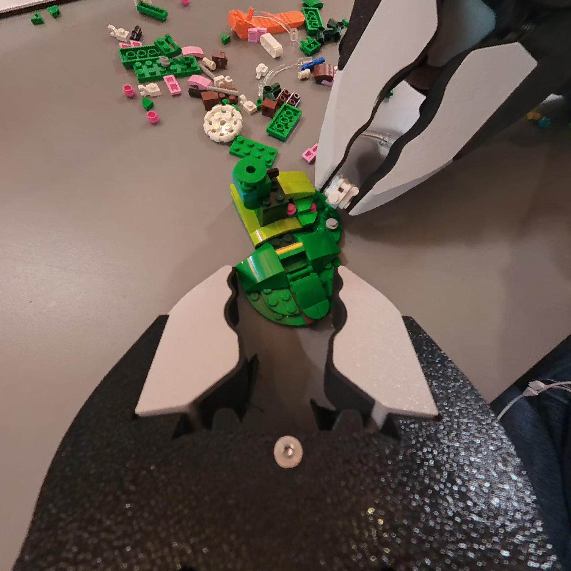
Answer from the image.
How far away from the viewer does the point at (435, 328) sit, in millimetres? Depth: 152 mm.
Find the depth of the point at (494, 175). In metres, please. Around 0.199 m.
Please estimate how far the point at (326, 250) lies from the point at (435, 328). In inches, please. I get 3.4 in.
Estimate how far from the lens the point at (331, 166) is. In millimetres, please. The depth is 132 mm.
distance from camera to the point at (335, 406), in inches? Somewhere near 3.0 in.
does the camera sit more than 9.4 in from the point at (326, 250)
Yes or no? no
